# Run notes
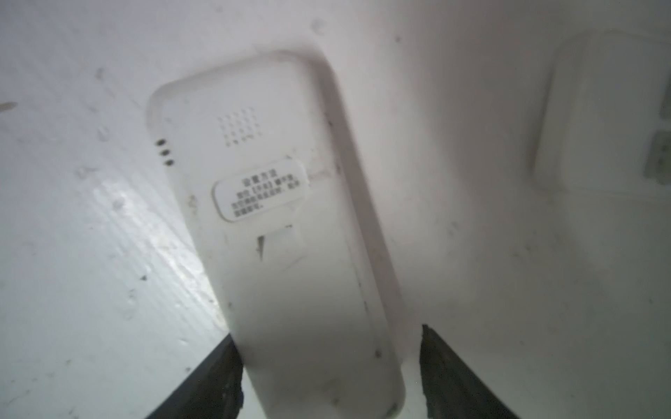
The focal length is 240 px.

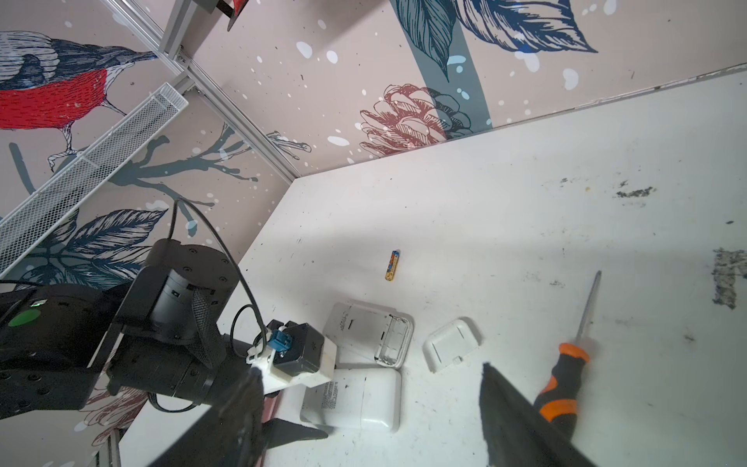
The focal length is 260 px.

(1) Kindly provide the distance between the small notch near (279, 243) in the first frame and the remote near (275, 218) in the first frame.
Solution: Around 0.8 centimetres.
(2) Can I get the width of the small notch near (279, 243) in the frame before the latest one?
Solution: Close to 1.4 centimetres.
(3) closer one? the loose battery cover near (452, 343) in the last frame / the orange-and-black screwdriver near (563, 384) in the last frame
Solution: The orange-and-black screwdriver is closest.
